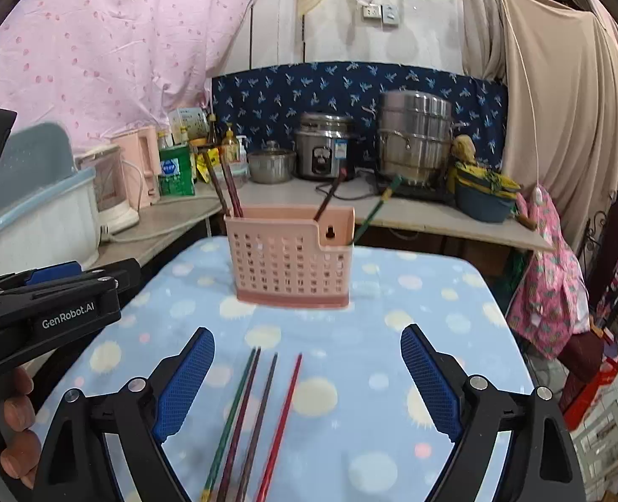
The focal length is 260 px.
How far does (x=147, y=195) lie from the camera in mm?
681

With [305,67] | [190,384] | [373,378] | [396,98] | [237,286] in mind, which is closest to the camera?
[190,384]

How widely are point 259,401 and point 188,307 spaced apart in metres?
0.218

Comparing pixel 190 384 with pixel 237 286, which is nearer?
pixel 190 384

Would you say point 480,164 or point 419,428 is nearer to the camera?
point 419,428

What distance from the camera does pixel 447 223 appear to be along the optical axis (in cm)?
66.3

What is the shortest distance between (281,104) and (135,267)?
1192 mm

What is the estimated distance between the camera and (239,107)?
114.5 centimetres

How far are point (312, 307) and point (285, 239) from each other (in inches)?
4.77

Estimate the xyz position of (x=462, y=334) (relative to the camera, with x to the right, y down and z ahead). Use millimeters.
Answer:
(237, 126, 337)

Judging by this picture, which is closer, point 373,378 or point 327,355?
point 373,378

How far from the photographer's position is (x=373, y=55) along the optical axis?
98.0 cm

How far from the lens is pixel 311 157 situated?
91.7cm

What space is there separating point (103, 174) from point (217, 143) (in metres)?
0.626

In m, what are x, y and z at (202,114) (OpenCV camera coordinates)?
(-0.543, -0.702, 1.125)

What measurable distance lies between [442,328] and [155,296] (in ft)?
1.631

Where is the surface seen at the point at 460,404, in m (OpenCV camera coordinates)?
(0.046, 0.045, 0.058)

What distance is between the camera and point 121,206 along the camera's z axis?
551 millimetres

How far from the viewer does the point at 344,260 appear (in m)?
0.371

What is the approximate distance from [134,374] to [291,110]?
1.191m

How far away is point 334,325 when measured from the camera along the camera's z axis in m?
0.371

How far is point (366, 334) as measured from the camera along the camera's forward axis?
0.354 m

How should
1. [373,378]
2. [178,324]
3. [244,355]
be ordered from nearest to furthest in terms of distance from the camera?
1. [373,378]
2. [244,355]
3. [178,324]
